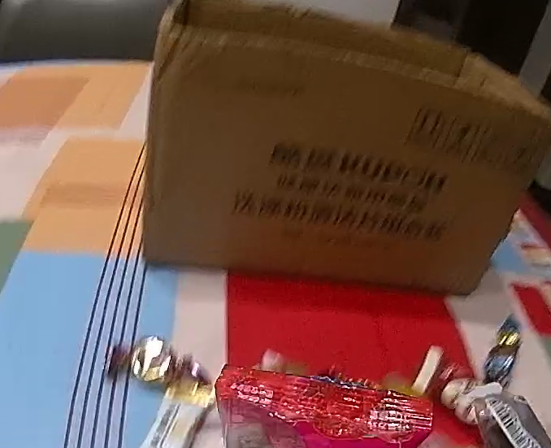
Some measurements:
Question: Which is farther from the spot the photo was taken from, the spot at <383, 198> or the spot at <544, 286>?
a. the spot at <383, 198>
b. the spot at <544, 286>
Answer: b.

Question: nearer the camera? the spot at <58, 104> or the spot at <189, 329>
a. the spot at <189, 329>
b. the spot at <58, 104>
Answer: a.

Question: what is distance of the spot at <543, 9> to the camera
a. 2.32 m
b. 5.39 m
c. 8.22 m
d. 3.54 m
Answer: a.

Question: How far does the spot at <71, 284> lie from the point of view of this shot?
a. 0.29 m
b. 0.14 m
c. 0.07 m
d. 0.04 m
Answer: a.

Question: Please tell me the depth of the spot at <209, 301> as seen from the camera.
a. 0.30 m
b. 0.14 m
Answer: a.

